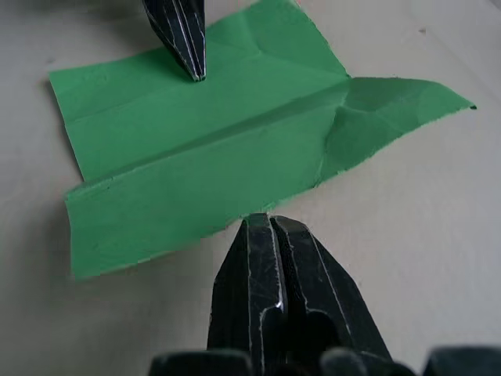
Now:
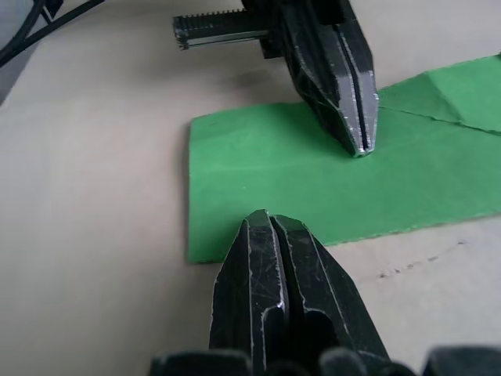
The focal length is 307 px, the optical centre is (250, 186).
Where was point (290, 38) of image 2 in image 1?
out of view
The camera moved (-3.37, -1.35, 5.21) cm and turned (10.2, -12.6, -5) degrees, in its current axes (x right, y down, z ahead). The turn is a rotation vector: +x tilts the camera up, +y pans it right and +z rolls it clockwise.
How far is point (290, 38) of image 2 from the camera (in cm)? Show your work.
Match in image 1: out of view, so can't triangulate
Depth by eye ≈ 12.1 cm
